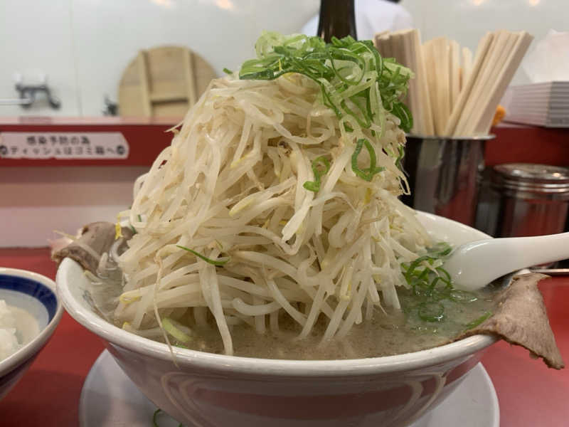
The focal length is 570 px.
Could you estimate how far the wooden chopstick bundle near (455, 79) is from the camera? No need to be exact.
473mm.
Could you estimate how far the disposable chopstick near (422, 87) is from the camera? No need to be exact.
456mm.
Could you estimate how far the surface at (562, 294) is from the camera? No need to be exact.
420mm.
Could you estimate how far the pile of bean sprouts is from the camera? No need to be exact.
232mm.
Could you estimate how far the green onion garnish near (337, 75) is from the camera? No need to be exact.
240mm.
